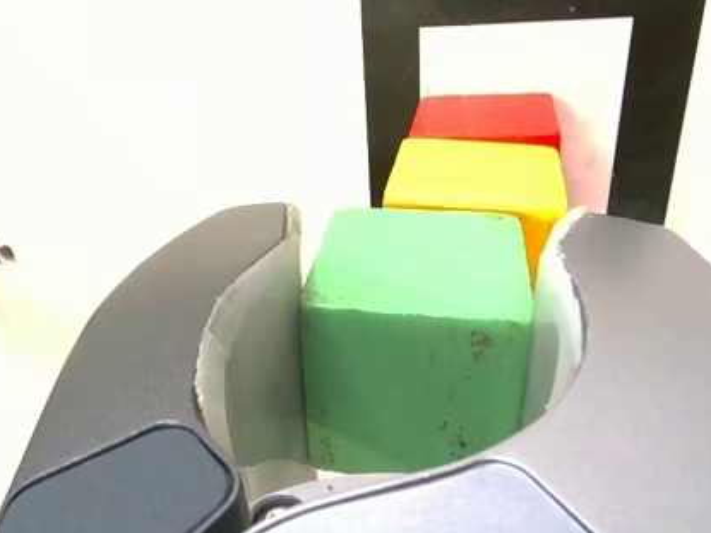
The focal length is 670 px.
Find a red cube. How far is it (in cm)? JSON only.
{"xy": [521, 119], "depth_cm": 18.9}
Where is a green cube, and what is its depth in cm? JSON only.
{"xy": [415, 323], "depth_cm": 10.5}
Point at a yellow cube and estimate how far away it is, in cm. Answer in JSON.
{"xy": [483, 177], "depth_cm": 15.9}
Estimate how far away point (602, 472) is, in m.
0.060
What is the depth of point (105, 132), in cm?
25.4
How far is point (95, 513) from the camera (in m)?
0.066
